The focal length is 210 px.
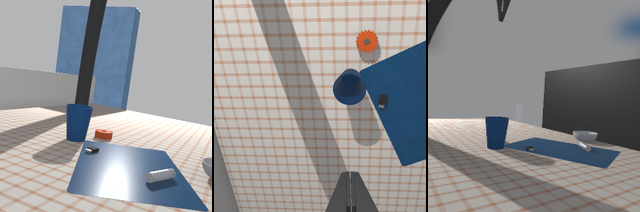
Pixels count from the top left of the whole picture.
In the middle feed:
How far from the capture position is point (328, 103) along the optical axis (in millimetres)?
544

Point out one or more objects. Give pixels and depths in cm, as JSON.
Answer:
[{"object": "cup", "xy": [349, 88], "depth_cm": 50.7}, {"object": "gear", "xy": [364, 36], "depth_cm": 44.5}, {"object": "plug", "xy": [382, 101], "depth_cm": 50.7}]

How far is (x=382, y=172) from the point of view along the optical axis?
60.5 cm

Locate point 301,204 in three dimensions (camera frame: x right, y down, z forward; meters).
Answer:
(-0.060, 0.330, 0.706)

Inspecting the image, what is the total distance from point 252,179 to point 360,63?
0.505 meters

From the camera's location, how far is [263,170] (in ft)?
2.206

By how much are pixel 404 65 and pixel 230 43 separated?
42.0cm

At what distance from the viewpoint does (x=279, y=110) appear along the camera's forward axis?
57.6cm

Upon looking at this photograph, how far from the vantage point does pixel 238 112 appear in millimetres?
600

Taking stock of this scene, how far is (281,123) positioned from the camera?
59.3 cm

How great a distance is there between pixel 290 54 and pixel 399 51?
259mm

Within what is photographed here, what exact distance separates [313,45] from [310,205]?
1.713ft

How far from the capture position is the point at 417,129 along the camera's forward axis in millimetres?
530

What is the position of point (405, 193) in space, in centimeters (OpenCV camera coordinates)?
(26.9, 27.7, 62.3)

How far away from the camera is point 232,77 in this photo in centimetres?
56.1
